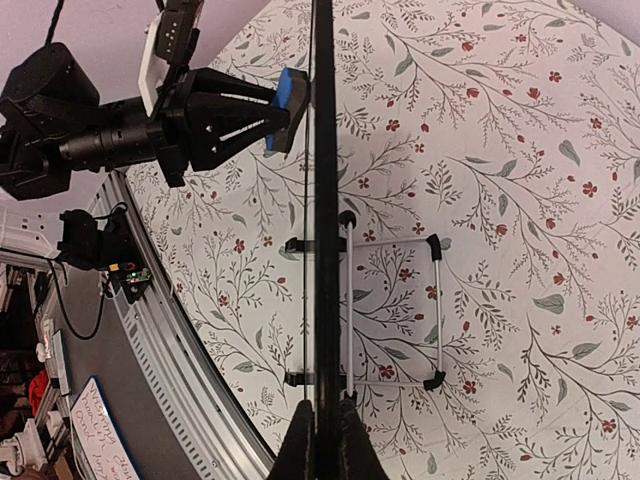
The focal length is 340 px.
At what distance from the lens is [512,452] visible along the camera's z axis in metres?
0.258

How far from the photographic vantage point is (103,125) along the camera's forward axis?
0.235m

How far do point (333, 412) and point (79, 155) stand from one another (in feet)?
0.965

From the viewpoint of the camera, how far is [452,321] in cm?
31.5

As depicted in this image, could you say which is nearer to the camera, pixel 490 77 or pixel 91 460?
pixel 490 77

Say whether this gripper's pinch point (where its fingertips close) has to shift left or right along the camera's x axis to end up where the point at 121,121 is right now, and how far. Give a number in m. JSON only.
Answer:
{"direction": "left", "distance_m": 0.167}

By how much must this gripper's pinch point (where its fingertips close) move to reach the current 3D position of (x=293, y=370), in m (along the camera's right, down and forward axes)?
(-0.035, 0.102, 0.286)

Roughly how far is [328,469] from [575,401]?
31.6 cm

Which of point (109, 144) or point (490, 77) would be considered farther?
point (490, 77)

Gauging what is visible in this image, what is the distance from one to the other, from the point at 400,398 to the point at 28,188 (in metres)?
0.425

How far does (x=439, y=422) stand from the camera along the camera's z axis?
0.298 metres

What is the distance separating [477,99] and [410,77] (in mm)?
90

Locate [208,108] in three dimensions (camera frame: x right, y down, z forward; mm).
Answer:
(-84, -97, 232)

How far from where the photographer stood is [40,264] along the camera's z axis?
63.5cm

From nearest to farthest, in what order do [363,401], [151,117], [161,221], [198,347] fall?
[151,117], [363,401], [198,347], [161,221]

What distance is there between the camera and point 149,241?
539 millimetres

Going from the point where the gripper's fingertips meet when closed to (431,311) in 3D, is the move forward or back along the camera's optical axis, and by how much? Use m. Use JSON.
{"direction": "forward", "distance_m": 0.233}

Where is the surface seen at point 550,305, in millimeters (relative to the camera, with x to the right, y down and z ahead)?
(221, 65, 275)

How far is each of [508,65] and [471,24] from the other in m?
0.085

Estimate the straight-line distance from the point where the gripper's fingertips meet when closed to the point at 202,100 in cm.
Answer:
22.7

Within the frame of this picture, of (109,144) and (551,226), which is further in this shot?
(551,226)

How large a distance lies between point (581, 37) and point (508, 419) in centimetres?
45.7

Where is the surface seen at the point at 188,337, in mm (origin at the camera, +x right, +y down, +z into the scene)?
(-194, 144, 457)

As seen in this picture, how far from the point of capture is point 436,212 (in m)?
0.344

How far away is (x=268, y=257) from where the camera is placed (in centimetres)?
42.3

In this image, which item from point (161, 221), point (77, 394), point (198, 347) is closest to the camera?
point (198, 347)

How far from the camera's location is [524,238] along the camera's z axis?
29.8cm
